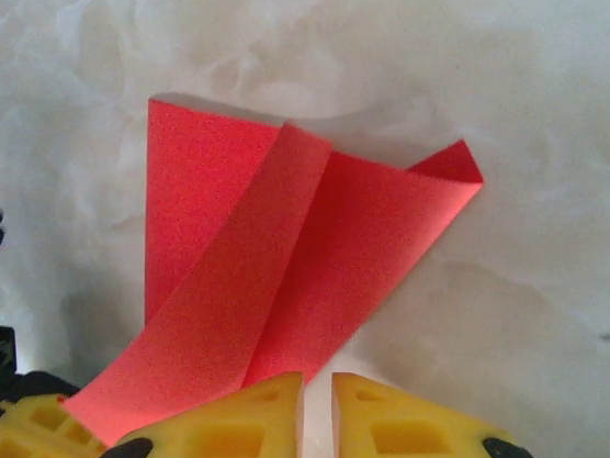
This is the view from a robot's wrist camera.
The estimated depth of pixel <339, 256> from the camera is 9.1 centimetres.
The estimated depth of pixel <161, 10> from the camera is 10.9 centimetres.
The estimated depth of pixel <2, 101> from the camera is 16.4 centimetres.
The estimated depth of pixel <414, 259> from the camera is 8.6 centimetres.
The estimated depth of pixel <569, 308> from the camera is 7.4 centimetres.
